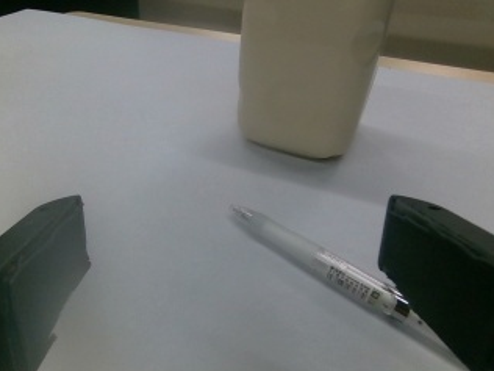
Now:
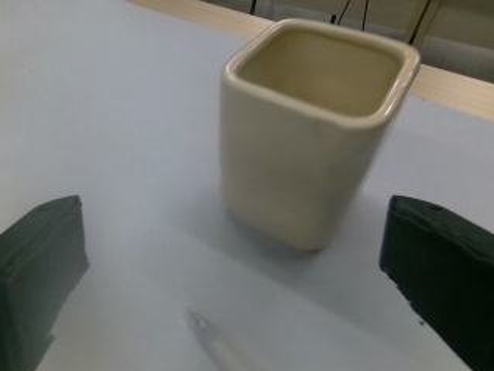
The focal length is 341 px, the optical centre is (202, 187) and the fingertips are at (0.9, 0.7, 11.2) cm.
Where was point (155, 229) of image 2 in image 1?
[178, 159]
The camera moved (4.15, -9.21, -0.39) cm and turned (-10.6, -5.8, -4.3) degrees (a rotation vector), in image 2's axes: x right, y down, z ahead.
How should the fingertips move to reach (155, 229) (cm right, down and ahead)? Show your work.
Match in image 1: (178, 159)
Lens distortion: small
Corrected for the turn = (178, 159) rotated by (10.6, 5.8, 4.3) degrees = (217, 93)
Parallax in y = 93 - 229 = -136 px
Pixels from centre = 93 - 187 = -94 px
Depth = (focal length · move down - pixels from centre · move ahead) / parallax = (341 · (-9.21) - (-94) · (-0.39)) / (-136) = (-3140.61 - 36.66) / (-136) = -3177.27 / (-136) = 23.4 cm
Right of the camera = (x - centre x) · depth / focal length = (155 - 202) · 23.4 / 341 = -3.2 cm
Down from the camera = (y - centre y) · depth / focal length = (229 - 187) · 23.4 / 341 = 2.9 cm
Offset = (right, down, depth) - fingertips = (-3.2, 2.9, 23.4) - (0.9, 0.7, 11.2) = (-4.1, 2.2, 12.2) cm
If I closed now, would that point be between the fingertips? no
